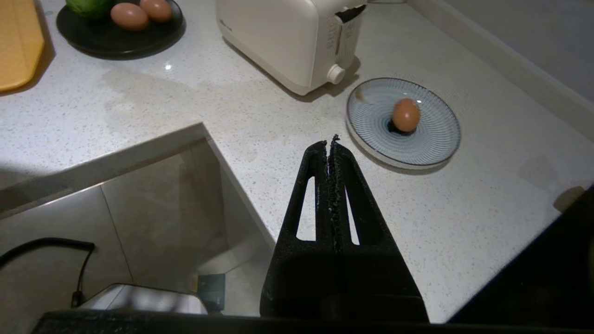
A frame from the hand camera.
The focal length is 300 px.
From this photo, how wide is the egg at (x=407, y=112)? about 4.0cm
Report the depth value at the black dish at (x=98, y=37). about 50.6cm
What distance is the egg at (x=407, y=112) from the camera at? about 45.0cm
